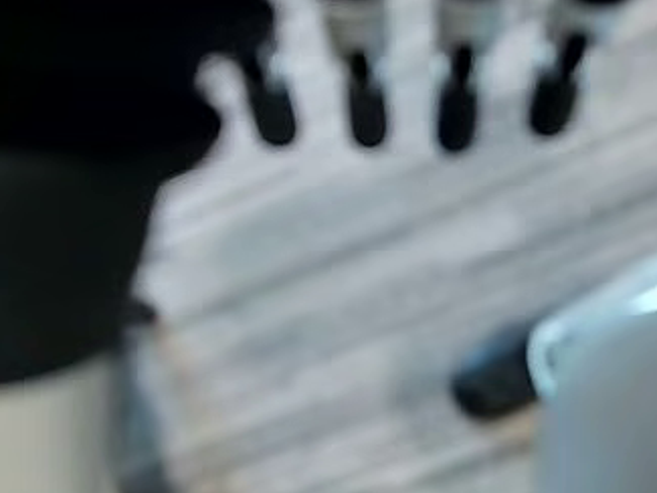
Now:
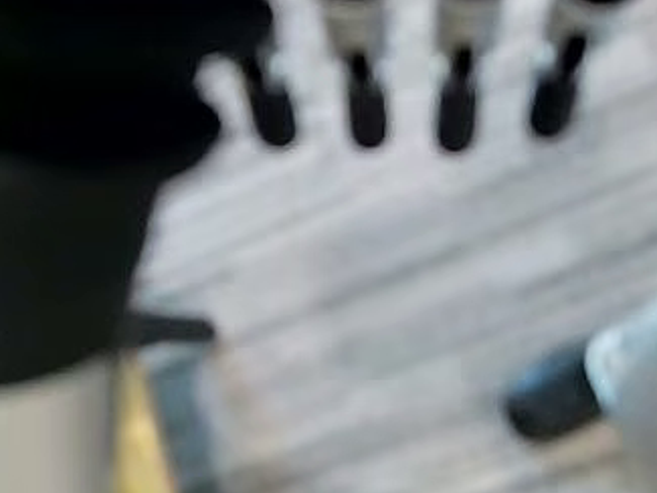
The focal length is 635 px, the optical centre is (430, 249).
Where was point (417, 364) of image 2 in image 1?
[364, 344]
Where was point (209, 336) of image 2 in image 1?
[151, 318]
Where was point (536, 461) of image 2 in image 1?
[483, 439]
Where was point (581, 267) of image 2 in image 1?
[527, 244]
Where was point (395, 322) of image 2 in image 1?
[341, 302]
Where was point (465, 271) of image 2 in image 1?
[412, 249]
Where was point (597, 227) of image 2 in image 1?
[543, 202]
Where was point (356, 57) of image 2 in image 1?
on the gripper
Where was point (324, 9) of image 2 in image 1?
on the gripper
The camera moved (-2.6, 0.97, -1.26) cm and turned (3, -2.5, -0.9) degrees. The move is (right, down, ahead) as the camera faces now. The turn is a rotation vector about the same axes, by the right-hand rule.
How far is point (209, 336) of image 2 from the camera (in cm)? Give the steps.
In image 1: (151, 318)
Lens distortion: small
Corrected for the turn = (151, 318) rotated by (-3, 2.5, 0.9) degrees = (180, 346)
Disparity in x = 180 - 209 = -29 px
Pixels from centre = 180 - 430 = -250 px
Depth = (focal length · move right - pixels from centre · move ahead) / disparity = (635 · (-2.6) - (-250) · (-1.26)) / (-29) = (-1651 - 315) / (-29) = -1966 / (-29) = 67.8 cm
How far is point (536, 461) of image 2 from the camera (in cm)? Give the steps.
In image 1: (483, 439)
Lens distortion: small
Corrected for the turn = (483, 439) rotated by (-3, 2.5, 0.9) degrees = (509, 478)
Disparity in x = 509 - 536 = -27 px
Pixels from centre = 509 - 430 = 79 px
Depth = (focal length · move right - pixels from centre · move ahead) / disparity = (635 · (-2.6) - 79 · (-1.26)) / (-27) = (-1651 - (-99.54)) / (-27) = -1551.46 / (-27) = 57.5 cm
